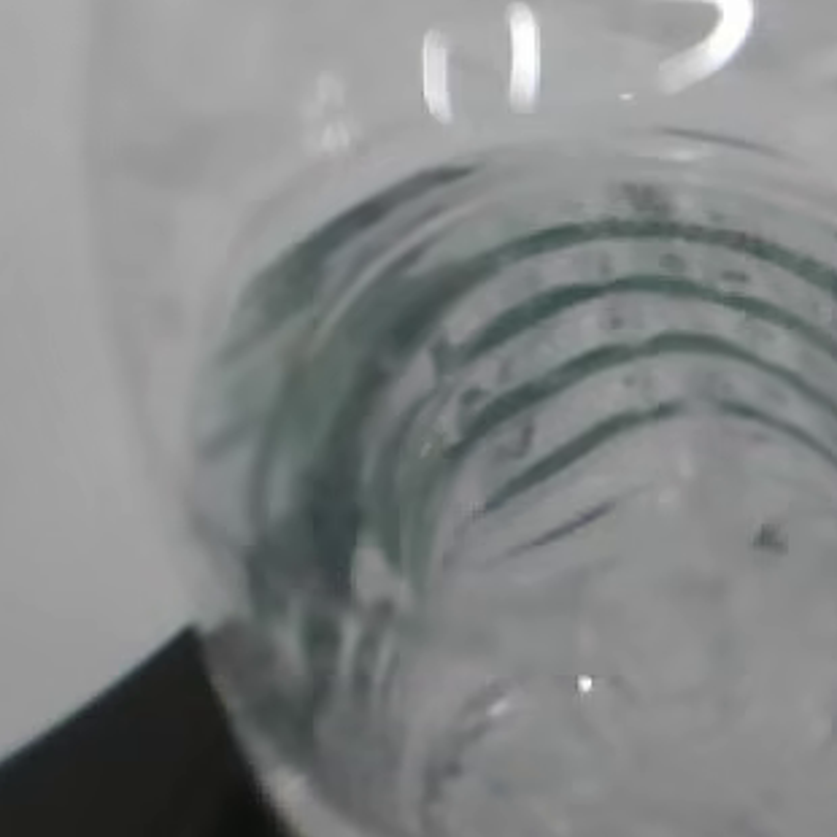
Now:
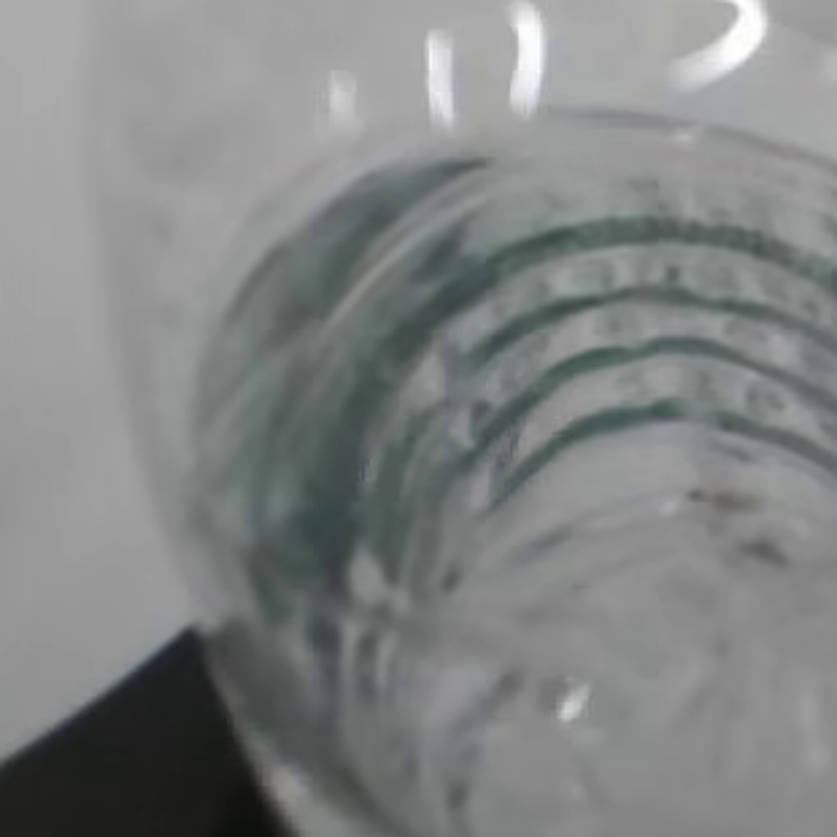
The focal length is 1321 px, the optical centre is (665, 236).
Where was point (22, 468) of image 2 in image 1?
[9, 540]
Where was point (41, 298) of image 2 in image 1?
[38, 362]
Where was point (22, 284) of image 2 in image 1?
[18, 348]
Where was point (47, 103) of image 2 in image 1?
[53, 169]
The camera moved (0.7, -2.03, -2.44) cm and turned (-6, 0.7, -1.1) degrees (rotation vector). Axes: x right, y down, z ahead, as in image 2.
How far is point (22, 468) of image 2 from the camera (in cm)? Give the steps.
In image 1: (9, 540)
Lens distortion: small
Corrected for the turn = (9, 540) rotated by (6, -0.7, 1.1) degrees = (-4, 386)
Disparity in y = 386 − 468 = -82 px
Pixels from centre = 386 − 236 = 150 px
Depth = (focal length × move down − pixels from centre × move ahead) / disparity = (1321 × (-2.03) − 150 × (-2.44)) / (-82) = (-2681.63 − (-366)) / (-82) = -2315.63 / (-82) = 28.2 cm
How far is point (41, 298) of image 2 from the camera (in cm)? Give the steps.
In image 1: (38, 362)
Lens distortion: small
Corrected for the turn = (38, 362) rotated by (6, -0.7, 1.1) degrees = (20, 211)
Disparity in y = 211 − 298 = -87 px
Pixels from centre = 211 − 236 = -25 px
Depth = (focal length × move down − pixels from centre × move ahead) / disparity = (1321 × (-2.03) − (-25) × (-2.44)) / (-87) = (-2681.63 − 61) / (-87) = -2742.63 / (-87) = 31.5 cm
